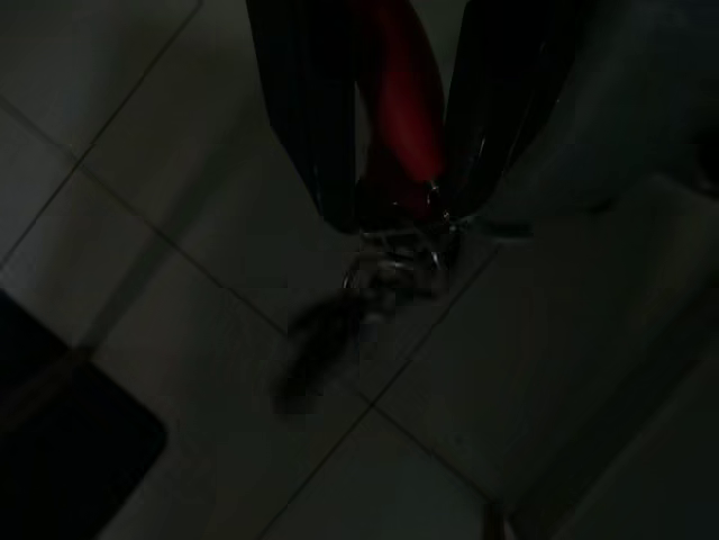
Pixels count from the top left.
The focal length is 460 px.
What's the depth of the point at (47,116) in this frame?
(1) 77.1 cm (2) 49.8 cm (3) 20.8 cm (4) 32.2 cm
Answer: 1
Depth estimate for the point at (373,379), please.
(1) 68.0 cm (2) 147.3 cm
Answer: 1
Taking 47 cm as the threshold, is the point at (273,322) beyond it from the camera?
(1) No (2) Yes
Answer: 2
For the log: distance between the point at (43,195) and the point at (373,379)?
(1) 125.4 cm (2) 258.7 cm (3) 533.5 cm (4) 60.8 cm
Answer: 4
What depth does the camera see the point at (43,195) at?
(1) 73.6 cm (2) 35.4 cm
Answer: 1
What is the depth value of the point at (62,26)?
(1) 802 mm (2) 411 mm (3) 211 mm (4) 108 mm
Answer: 1
